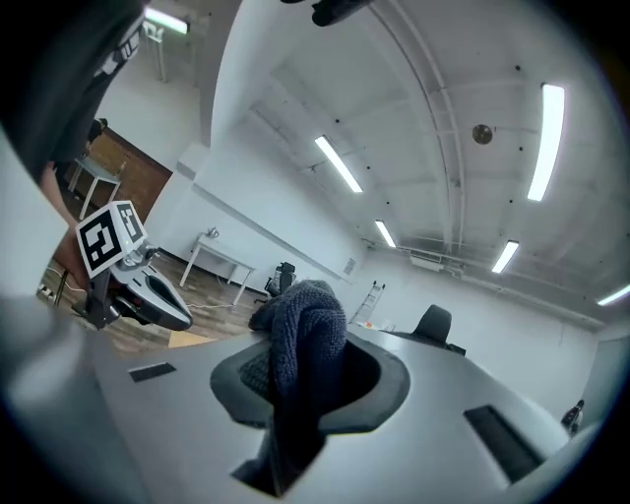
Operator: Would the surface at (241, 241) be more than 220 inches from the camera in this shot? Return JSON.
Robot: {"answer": false}
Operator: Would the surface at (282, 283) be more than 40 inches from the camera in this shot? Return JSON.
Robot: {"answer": true}
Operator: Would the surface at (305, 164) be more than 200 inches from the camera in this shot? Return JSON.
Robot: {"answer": false}
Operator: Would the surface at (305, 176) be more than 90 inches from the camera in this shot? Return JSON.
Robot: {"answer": true}
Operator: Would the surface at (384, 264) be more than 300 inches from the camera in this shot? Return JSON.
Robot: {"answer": false}
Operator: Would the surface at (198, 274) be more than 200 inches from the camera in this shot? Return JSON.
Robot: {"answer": false}
